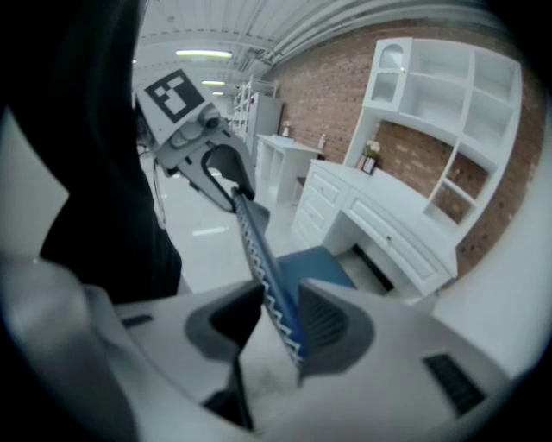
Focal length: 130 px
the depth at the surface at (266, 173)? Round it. Estimated at 225 cm.
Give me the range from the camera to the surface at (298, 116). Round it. Looks like 192 cm.
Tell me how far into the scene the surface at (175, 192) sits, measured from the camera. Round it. That's 156 cm.
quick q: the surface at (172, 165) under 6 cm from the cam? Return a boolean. false
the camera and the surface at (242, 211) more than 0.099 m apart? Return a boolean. true
